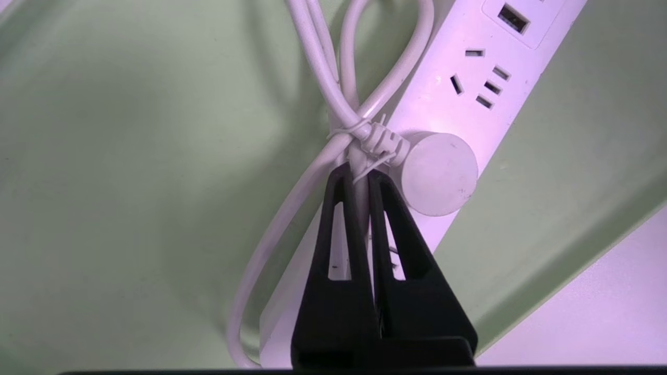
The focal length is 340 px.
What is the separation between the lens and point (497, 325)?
187 millimetres

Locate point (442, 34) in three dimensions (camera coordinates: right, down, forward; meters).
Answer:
(0.048, -0.069, 0.148)

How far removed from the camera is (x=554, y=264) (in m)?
0.186

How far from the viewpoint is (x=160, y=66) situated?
15.5 centimetres

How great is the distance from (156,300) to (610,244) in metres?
0.245

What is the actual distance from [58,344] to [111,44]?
156mm

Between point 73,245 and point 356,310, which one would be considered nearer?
point 356,310

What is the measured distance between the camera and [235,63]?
157 mm

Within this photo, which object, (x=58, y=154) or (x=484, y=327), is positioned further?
(x=484, y=327)

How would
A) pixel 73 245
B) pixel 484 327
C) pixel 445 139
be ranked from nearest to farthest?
pixel 445 139 → pixel 73 245 → pixel 484 327

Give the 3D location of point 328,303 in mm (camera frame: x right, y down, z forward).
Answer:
(-1, 29, 85)

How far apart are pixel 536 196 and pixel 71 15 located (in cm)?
24.2

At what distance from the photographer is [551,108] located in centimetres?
17.0

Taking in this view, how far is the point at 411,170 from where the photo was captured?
146mm

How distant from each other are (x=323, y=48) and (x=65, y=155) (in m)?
0.133

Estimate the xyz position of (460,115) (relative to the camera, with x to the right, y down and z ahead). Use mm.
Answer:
(60, -35, 158)

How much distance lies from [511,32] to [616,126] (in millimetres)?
85

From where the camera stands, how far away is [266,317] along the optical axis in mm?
174

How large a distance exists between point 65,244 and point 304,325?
0.507 feet

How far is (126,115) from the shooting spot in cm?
15.8

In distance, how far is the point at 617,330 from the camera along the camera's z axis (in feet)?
0.644

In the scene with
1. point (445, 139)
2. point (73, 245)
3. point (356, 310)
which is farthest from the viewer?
point (73, 245)
